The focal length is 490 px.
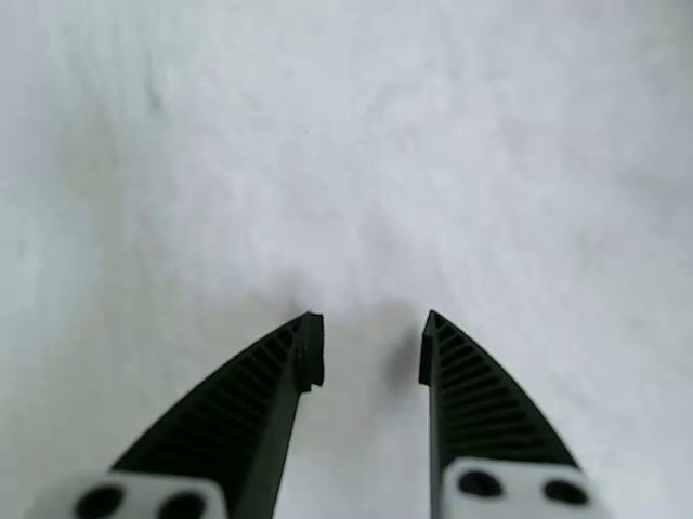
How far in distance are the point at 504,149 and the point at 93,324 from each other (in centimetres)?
13.3

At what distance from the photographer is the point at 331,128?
13.9 cm

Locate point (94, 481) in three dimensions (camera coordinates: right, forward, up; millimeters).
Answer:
(-38, 74, -34)

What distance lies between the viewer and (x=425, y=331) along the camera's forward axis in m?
0.121

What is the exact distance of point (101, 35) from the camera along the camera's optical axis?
0.508ft

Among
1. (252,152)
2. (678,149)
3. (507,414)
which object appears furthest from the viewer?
(252,152)

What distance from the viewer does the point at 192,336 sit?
14.7 centimetres

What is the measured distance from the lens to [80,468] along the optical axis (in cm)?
15.4

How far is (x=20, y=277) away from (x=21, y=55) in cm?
7.4

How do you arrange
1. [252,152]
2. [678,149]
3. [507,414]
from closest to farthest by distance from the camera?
[507,414] → [678,149] → [252,152]

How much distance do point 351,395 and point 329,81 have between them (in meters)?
0.089

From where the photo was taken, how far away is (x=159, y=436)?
0.088m

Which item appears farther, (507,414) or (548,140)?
(548,140)

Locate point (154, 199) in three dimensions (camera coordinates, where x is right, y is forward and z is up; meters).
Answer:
(-0.059, 0.150, 0.019)

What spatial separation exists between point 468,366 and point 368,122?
0.234 ft

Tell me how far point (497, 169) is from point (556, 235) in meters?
0.023

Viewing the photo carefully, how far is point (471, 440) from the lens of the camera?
8.6cm

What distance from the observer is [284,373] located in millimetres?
107

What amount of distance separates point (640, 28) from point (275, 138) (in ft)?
0.325

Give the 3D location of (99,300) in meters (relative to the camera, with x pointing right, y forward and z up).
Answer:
(-0.078, 0.154, -0.012)

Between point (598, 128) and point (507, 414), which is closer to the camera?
point (507, 414)

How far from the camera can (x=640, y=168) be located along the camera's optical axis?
0.122m

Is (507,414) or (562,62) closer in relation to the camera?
(507,414)
